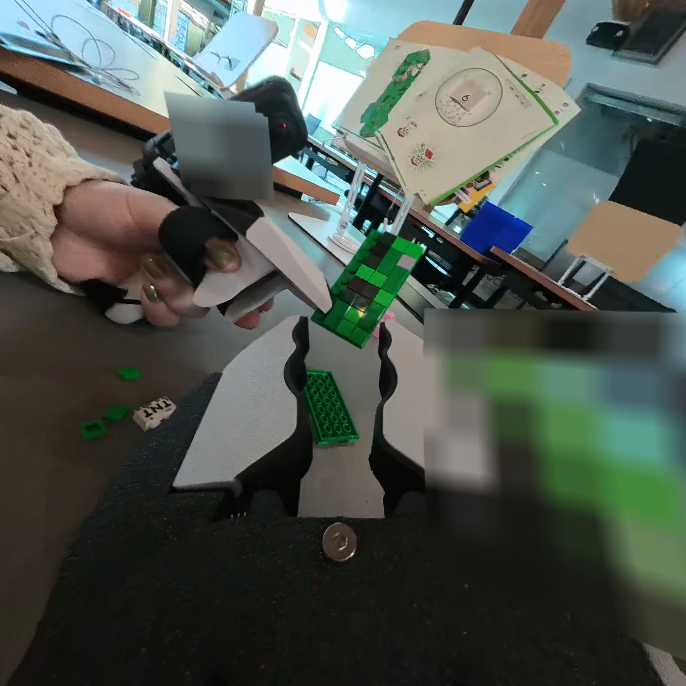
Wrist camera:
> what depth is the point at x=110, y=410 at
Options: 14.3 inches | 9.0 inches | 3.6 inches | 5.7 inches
5.7 inches
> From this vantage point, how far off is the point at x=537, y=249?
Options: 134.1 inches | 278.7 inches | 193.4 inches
134.1 inches
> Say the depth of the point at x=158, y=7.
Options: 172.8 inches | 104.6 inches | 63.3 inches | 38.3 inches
172.8 inches
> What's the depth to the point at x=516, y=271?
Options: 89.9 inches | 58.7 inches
58.7 inches
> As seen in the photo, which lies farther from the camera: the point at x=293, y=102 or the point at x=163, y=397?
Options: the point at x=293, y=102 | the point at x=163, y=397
the point at x=293, y=102
